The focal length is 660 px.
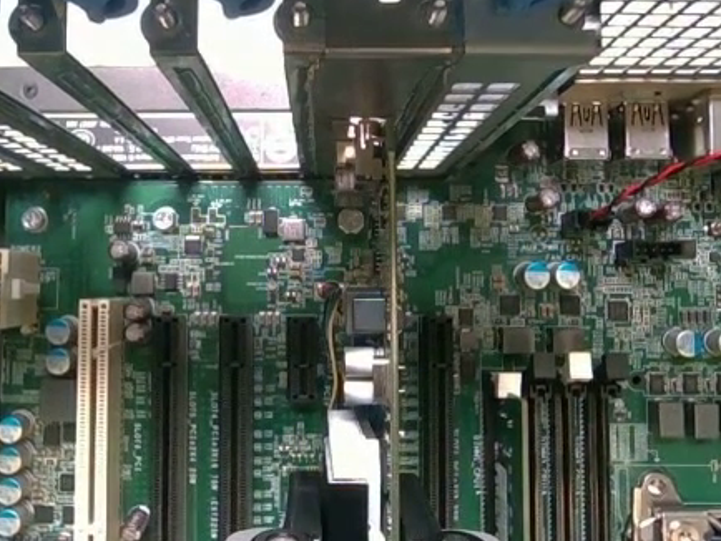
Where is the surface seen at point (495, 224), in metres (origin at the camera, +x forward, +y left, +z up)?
(0.210, -0.042, 0.015)

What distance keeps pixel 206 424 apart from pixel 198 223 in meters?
0.06

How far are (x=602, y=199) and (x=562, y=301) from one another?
0.04 m

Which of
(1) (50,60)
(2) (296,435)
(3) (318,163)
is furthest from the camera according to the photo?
(2) (296,435)

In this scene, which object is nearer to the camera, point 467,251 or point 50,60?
point 50,60

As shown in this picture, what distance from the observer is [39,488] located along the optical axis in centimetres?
19.6

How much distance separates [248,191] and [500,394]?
9.7cm

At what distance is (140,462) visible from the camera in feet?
0.66

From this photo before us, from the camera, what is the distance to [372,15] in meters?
0.10

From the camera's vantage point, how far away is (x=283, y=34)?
97 mm

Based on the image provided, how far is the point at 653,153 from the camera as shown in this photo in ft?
0.64

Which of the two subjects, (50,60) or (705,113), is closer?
(50,60)

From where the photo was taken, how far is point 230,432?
0.20 metres

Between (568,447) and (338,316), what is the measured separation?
0.265 ft

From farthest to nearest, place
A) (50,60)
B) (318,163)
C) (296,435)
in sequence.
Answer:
(296,435) → (318,163) → (50,60)

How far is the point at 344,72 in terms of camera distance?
10.7 cm

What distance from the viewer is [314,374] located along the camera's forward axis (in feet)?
0.66

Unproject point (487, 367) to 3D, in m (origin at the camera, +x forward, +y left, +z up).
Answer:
(0.208, -0.039, -0.030)

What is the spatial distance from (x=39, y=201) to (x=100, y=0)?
0.13 metres

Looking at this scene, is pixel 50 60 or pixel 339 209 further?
pixel 339 209

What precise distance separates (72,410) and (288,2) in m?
0.15

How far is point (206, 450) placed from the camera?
20.1 centimetres

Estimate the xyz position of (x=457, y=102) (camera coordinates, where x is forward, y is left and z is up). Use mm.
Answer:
(124, -18, 32)
